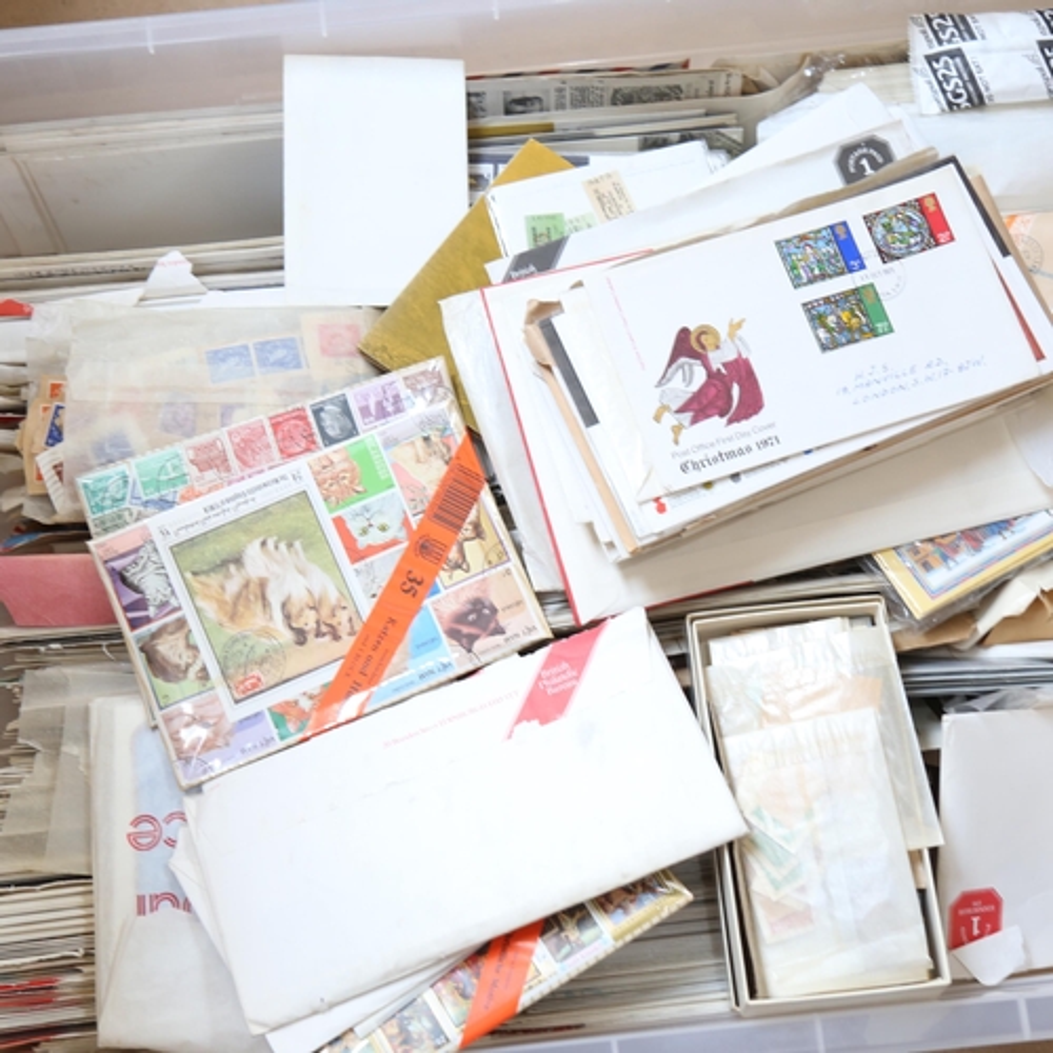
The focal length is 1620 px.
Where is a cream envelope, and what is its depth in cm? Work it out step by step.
Pixel: (453, 820)
Edges: (217, 921), (693, 719)
Size in pixels = sqrt((693 - 217)^2 + (921 - 719)^2) = 517 px
Real size: about 21.7 cm
Depth = focal length * real size / size in pixels = 1620 * 21.7 / 517 = 68.0 cm
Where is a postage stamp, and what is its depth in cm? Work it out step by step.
Pixel: (268, 597)
Edges: (249, 500), (281, 700)
Size in pixels = sqrt((281 - 249)^2 + (700 - 500)^2) = 203 px
Real size: about 9.0 cm
Depth = focal length * real size / size in pixels = 1620 * 9.0 / 203 = 71.8 cm
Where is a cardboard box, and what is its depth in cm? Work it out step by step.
Pixel: (729, 862)
Edges: (755, 609), (835, 1005)
Size in pixels = sqrt((835 - 755)^2 + (1005 - 609)^2) = 404 px
Real size: about 16.9 cm
Depth = focal length * real size / size in pixels = 1620 * 16.9 / 404 = 67.8 cm
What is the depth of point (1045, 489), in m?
0.71
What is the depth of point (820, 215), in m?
0.69
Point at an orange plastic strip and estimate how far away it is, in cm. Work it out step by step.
Pixel: (405, 586)
Edges: (312, 733), (474, 449)
Size in pixels = sqrt((474 - 312)^2 + (733 - 449)^2) = 327 px
Real size: about 14.7 cm
Depth = focal length * real size / size in pixels = 1620 * 14.7 / 327 = 72.8 cm
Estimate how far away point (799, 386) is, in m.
0.68
